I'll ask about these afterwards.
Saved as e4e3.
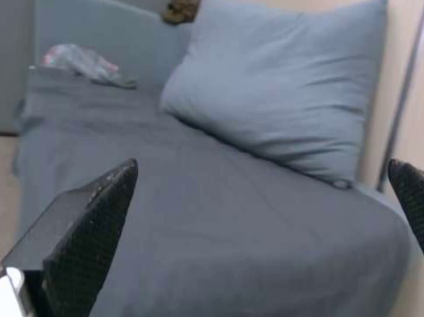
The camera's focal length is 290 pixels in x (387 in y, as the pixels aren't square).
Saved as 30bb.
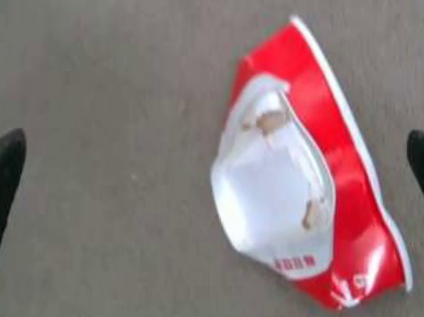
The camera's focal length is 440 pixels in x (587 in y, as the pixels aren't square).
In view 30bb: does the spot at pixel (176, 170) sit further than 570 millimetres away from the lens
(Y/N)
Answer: N
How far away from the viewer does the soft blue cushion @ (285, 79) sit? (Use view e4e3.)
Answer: Approximately 802 millimetres.
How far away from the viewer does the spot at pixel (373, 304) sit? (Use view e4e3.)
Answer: I'd say 561 millimetres.
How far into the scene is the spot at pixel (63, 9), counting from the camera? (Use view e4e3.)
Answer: Estimated at 1329 millimetres.
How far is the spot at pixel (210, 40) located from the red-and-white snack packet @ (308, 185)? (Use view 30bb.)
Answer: Roughly 148 millimetres.
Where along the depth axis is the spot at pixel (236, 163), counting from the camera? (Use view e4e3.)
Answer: Maybe 680 millimetres.
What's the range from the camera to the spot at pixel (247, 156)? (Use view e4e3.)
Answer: The spot at pixel (247, 156) sits about 773 millimetres away.
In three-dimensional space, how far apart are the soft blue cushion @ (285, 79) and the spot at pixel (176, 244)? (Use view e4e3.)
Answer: It's about 577 millimetres.
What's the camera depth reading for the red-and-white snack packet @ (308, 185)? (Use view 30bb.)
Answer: It's about 327 millimetres away.
